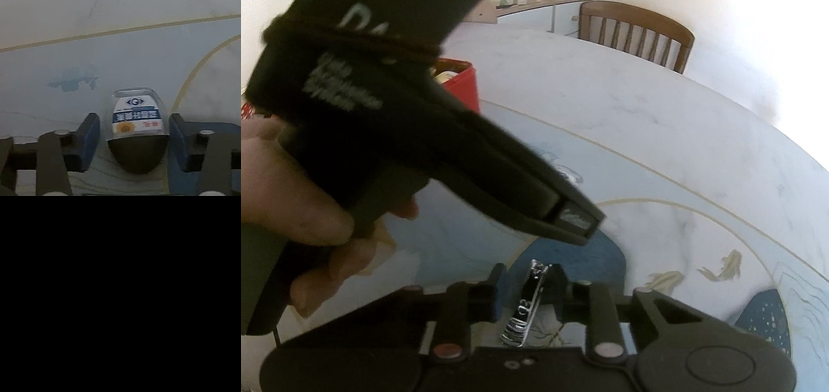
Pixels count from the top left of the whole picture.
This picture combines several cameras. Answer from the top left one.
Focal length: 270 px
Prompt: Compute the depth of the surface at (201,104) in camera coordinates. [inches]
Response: 7.1 inches

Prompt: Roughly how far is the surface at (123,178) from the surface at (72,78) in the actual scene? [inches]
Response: 3.1 inches

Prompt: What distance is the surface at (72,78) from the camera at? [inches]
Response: 7.5 inches

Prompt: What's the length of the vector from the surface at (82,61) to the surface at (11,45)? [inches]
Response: 2.5 inches

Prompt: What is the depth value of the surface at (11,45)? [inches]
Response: 8.1 inches

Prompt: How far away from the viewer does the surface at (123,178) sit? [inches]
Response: 6.2 inches

